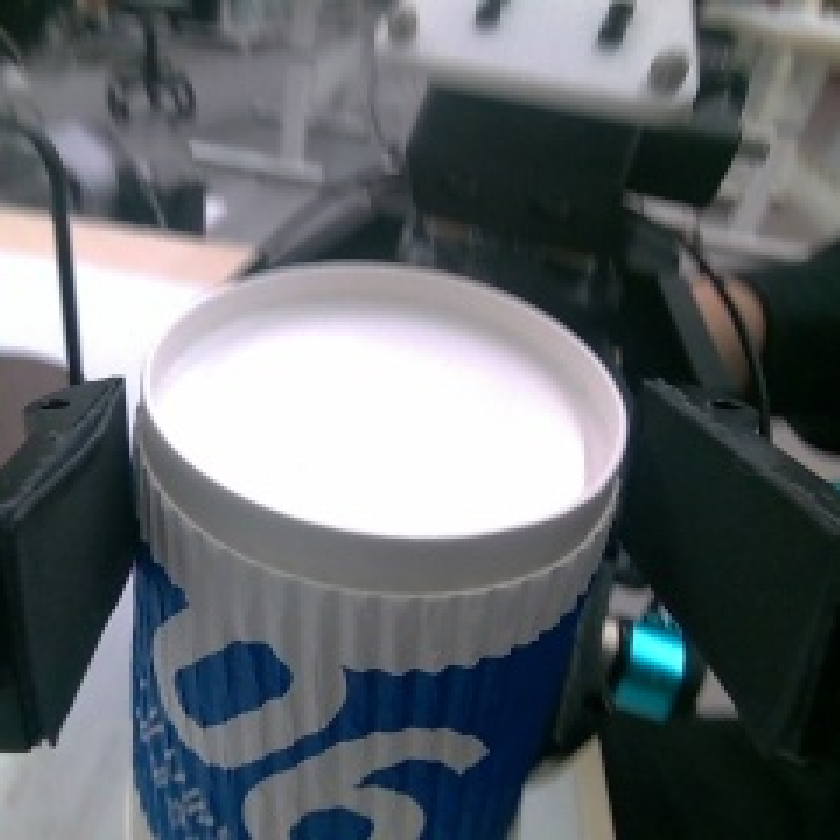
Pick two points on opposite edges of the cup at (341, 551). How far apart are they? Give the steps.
Physical size ~ 5.0 cm
Edges: (145, 551), (600, 551)
Apparent size = 600 - 145 = 455 px
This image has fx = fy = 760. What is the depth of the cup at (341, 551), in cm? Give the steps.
Distance = focal length * physical size / apparent size = 760 * 5.0 / 455 = 8.4 cm
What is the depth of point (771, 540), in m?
0.073
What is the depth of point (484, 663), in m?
0.077
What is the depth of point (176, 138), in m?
2.894
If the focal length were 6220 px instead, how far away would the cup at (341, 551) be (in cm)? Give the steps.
Distance = focal length * physical size / apparent size = 6220 * 5.0 / 455 = 68.4 cm
